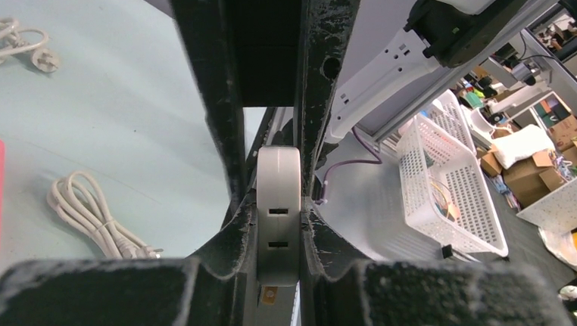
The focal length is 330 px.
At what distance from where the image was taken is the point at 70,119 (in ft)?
1.54

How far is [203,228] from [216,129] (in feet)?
1.22

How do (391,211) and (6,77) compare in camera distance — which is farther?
(391,211)

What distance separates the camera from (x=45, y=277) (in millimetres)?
33

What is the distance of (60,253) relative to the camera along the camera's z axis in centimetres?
37.5

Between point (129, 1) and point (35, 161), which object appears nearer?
point (35, 161)

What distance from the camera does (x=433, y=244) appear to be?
78.9cm

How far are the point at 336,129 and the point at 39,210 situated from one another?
40.8 cm

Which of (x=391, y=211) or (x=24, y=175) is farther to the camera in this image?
(x=391, y=211)

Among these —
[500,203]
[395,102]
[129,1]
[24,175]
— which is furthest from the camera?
[500,203]

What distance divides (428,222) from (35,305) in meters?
0.79

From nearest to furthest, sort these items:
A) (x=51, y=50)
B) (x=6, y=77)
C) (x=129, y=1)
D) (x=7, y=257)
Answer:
1. (x=7, y=257)
2. (x=6, y=77)
3. (x=51, y=50)
4. (x=129, y=1)

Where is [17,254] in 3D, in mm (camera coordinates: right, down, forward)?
(-299, 101, 353)

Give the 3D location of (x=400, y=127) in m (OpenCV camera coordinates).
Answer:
(0.300, -0.096, 0.874)

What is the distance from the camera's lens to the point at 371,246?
666 mm

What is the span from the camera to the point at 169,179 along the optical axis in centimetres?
50.5

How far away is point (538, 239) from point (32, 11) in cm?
405.2

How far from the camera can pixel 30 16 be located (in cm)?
52.9

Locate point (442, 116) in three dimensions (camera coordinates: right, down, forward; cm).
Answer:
(52.3, -15.7, 110.3)

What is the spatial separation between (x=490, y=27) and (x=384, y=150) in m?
0.55

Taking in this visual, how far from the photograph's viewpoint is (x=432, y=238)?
78.3 centimetres

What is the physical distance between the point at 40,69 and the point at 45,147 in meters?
0.14

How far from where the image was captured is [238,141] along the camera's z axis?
0.15 metres
